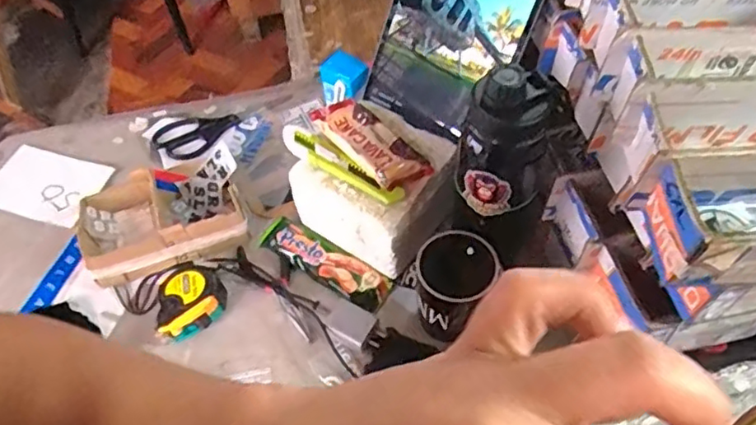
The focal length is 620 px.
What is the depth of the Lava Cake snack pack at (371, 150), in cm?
65.8
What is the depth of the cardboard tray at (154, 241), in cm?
73.1
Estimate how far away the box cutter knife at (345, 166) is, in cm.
64.8
